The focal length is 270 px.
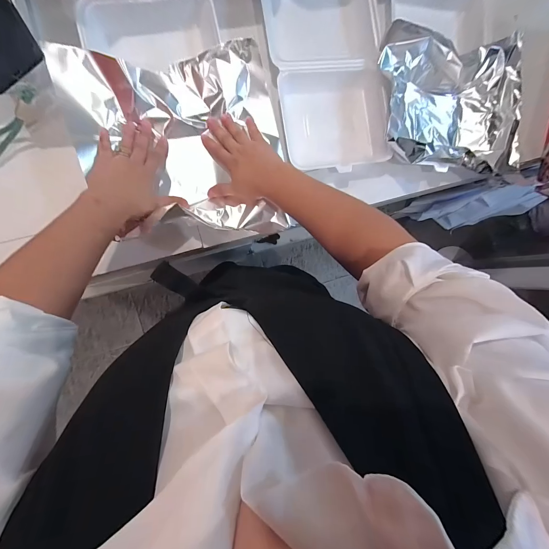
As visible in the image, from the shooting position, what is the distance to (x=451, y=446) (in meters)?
0.133

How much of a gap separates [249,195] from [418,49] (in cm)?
36.7

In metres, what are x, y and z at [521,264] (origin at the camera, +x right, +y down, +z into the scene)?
(0.973, -0.041, 1.046)

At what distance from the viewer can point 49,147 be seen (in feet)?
1.333

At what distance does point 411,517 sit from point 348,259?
23.4cm

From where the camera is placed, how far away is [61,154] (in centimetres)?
41.4

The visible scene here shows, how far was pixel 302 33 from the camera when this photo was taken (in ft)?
1.514

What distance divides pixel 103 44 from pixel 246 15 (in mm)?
228

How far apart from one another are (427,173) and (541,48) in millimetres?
329

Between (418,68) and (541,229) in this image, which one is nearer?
(418,68)

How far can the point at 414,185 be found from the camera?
0.489 metres

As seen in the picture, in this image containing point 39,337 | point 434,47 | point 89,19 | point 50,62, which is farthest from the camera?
point 434,47

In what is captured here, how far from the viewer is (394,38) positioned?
1.414 ft

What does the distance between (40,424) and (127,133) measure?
372 millimetres

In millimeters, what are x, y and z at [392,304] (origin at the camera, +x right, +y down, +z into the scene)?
(106, 27, 239)

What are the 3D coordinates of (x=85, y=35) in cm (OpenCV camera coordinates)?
(-27.1, -34.3, 38.0)

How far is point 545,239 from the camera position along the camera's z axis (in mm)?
1249

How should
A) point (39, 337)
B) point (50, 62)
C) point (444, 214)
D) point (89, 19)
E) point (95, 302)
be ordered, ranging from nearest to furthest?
1. point (39, 337)
2. point (50, 62)
3. point (89, 19)
4. point (444, 214)
5. point (95, 302)

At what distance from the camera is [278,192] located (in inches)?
13.84

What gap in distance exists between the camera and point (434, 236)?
55.77 inches

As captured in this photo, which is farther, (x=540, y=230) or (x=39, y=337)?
(x=540, y=230)

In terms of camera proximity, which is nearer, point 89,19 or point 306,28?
point 89,19

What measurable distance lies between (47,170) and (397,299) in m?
0.533
